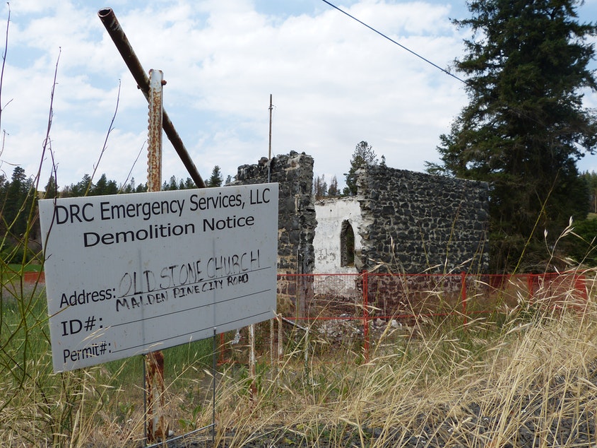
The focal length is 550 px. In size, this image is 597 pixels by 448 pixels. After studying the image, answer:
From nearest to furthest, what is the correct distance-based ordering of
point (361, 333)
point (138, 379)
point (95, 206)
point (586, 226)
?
1. point (95, 206)
2. point (138, 379)
3. point (361, 333)
4. point (586, 226)

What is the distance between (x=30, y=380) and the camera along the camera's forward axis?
2834mm

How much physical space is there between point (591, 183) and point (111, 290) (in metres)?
78.0

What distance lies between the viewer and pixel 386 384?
313cm

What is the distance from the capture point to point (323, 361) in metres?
3.68

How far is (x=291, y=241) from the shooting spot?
356 inches

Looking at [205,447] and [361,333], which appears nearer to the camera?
[205,447]

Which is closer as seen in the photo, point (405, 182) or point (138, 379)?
point (138, 379)

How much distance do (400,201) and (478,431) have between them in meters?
9.81

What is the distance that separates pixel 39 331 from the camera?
4140 millimetres

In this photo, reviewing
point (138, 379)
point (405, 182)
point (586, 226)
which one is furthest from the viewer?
point (586, 226)

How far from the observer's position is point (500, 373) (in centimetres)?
310

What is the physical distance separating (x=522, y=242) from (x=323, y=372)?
729 inches

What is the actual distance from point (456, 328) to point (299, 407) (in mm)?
1479

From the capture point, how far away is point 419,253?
41.0ft

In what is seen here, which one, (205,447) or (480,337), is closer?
(205,447)

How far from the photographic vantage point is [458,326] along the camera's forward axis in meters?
3.87

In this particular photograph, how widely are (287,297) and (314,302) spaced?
0.47 m

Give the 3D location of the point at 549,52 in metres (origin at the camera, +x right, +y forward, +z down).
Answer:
(9.73, 21.32, -6.64)

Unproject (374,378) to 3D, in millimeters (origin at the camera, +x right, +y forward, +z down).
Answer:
(448, 3223, 908)

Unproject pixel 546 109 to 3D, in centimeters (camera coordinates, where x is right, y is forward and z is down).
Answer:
(969, 2147, -446)

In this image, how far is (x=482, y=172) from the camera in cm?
2258

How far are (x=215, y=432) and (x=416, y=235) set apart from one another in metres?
10.2
